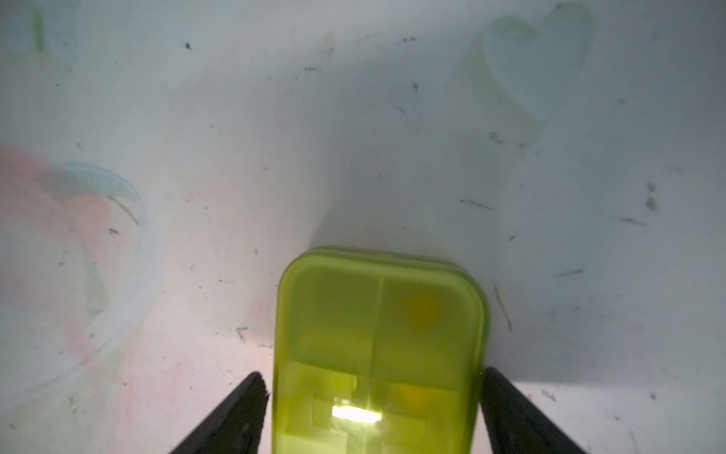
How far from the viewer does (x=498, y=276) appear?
96 millimetres

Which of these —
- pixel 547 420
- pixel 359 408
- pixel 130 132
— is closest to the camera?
pixel 547 420

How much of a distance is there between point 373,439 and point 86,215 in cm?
15.4

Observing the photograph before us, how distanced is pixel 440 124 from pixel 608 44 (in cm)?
5.6

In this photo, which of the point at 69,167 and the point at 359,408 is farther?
the point at 69,167

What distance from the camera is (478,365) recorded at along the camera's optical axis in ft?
0.277

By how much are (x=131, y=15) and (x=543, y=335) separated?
20.0 cm

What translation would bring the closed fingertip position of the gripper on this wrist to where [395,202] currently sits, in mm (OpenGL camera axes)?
(11, 62, -3)

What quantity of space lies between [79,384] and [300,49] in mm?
186

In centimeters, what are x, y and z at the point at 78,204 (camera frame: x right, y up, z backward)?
(-13.2, 1.3, -11.7)

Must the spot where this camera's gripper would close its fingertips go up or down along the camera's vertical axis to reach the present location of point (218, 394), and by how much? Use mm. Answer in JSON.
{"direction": "down", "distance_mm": 20}

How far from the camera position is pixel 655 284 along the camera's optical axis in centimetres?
8.9

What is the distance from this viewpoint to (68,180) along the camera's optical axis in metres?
0.117

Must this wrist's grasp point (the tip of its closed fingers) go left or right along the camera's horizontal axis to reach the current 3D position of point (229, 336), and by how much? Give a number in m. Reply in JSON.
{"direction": "left", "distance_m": 0.062}

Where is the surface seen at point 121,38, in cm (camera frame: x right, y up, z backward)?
(-10.0, 7.5, -10.5)

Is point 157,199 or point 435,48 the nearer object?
point 435,48

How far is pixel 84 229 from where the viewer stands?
0.119 metres

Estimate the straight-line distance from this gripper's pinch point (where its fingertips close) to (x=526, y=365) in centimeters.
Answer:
6.2

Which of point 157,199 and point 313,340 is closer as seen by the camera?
point 313,340

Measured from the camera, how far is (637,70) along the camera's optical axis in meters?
0.082

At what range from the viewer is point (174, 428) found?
4.95 inches

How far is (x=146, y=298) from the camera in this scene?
11.9 cm

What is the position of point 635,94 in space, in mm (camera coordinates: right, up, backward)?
(88, 43, -83)

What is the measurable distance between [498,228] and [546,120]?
0.122 ft

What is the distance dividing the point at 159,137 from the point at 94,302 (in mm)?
83

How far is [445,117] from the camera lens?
0.092m

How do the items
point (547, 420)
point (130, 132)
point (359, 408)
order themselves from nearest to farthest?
point (547, 420), point (359, 408), point (130, 132)
